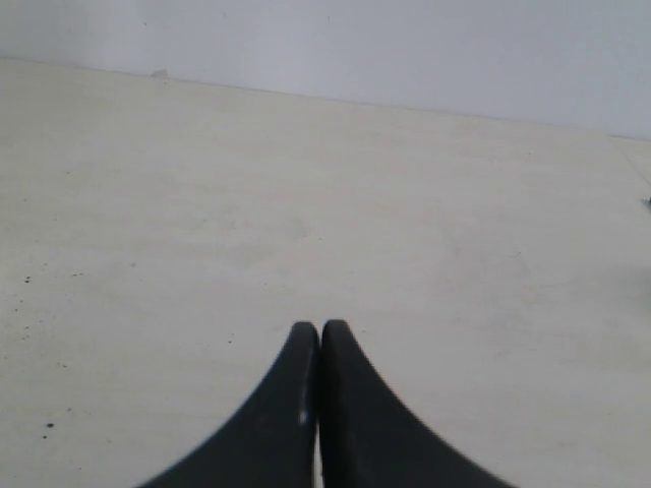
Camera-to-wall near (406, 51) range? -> It's 649 mm away.
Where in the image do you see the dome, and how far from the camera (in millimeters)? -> I can't spot any dome.
